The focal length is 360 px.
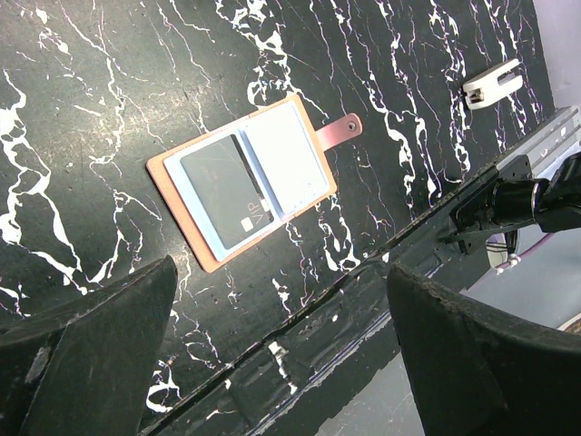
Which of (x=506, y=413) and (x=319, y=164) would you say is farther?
(x=319, y=164)

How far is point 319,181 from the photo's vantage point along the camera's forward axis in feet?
1.143

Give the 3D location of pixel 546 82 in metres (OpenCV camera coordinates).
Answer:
(0.433, -0.229, 0.582)

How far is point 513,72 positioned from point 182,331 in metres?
0.569

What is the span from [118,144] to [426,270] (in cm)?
37.6

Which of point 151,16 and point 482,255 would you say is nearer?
point 151,16

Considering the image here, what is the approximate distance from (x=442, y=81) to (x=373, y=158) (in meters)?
0.159

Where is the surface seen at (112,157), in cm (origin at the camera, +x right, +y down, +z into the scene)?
(-12.9, -4.7, 26.5)

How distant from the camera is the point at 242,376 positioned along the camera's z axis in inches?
12.90

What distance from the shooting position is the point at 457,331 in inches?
3.41

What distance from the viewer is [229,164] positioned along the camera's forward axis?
302mm

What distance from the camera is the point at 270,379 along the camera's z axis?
0.343m

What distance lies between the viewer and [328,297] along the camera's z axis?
0.376 metres

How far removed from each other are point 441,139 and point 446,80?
0.252ft

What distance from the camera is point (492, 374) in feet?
0.237

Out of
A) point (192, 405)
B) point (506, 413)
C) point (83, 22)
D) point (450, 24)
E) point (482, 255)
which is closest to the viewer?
point (506, 413)

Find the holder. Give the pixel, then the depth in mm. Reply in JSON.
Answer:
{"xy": [184, 218], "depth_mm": 289}

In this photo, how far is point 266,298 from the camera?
13.20 inches
